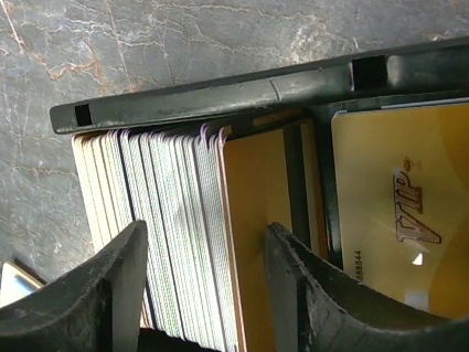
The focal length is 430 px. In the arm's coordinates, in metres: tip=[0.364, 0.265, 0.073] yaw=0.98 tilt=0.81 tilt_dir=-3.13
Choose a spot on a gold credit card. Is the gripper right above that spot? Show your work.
Gold credit card: at (414, 167)
Spot straight below the gripper: (211, 225)
Gap right in the picture ≈ 0.061 m
Gap up in the picture ≈ 0.019 m
Picture right, in the arm's axes = (cos(yaw), sin(yaw)) = (cos(0.98), sin(0.98)) = (0.557, 0.830)
Picture up, in the arm's axes = (-sin(yaw), cos(yaw)) = (-0.830, 0.557)
Move = gap right · picture right + gap up · picture up = 0.061 · (0.557, 0.830) + 0.019 · (-0.830, 0.557) = (0.018, 0.061) m
Target = tip + move = (0.364, 0.265) + (0.018, 0.061) = (0.382, 0.326) m
Distance to move = √(0.018² + 0.061²) = 0.064 m
Lined up (within 0.02 m)? 0.064 ≥ 0.02, so no
